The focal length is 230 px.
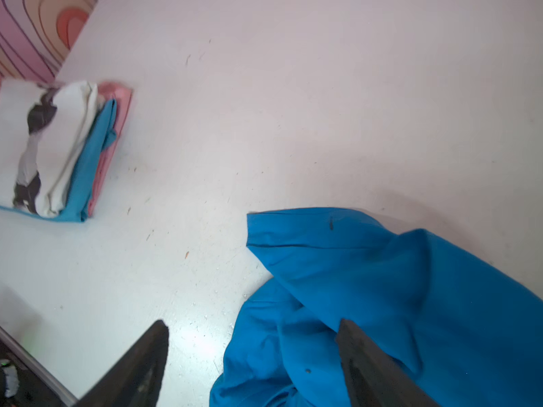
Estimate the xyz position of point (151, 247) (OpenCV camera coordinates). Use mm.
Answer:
(-172, 58, 311)

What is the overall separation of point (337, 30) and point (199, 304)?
413 millimetres

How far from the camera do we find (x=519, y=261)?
0.246 meters

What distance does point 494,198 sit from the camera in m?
0.263

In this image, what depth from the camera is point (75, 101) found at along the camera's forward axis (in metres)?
0.332

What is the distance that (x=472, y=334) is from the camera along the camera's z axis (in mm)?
163

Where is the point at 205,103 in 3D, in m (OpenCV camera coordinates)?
(-0.108, -0.150, 0.357)

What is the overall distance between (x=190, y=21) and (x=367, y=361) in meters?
0.527

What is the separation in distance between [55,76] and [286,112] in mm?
564

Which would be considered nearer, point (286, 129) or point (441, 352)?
point (441, 352)

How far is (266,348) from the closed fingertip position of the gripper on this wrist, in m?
0.168

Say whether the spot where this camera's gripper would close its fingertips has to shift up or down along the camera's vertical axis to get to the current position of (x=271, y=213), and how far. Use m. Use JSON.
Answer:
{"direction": "up", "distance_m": 0.038}

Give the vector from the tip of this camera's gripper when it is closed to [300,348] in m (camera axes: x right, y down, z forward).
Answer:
(0.033, 0.060, 0.095)

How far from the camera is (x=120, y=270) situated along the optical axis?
310mm

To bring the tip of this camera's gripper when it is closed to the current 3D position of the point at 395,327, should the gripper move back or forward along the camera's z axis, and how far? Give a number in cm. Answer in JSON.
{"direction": "forward", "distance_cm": 8.3}

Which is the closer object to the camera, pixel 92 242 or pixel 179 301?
pixel 179 301

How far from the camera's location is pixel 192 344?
271mm

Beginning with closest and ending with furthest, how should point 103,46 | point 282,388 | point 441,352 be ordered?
point 441,352
point 282,388
point 103,46

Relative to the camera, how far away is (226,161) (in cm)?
32.5

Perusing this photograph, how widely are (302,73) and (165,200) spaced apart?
268mm

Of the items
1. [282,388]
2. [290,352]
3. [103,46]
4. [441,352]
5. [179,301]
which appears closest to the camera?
[441,352]

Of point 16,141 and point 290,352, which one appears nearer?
point 290,352

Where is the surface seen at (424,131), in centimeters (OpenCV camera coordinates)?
(18.0, -8.1, 29.2)

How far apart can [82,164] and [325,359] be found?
1.306 ft

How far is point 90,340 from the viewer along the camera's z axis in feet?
0.959

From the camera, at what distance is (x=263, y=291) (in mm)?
258

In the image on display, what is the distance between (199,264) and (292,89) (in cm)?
26.7
